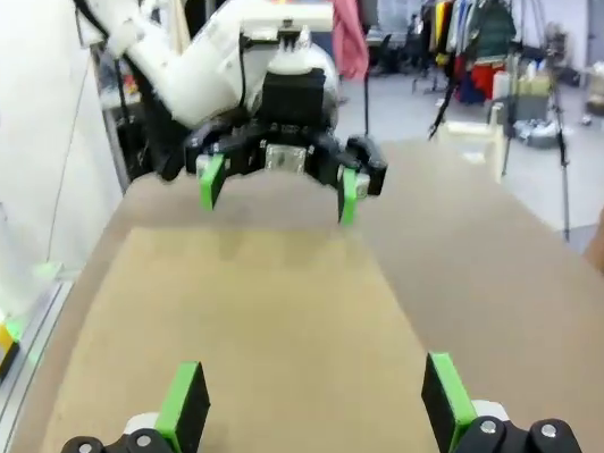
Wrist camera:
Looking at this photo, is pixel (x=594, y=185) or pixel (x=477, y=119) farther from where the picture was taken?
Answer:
Pixel (x=477, y=119)
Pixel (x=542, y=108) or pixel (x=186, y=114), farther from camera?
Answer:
Pixel (x=542, y=108)
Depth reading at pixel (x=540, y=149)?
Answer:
Around 10 ft
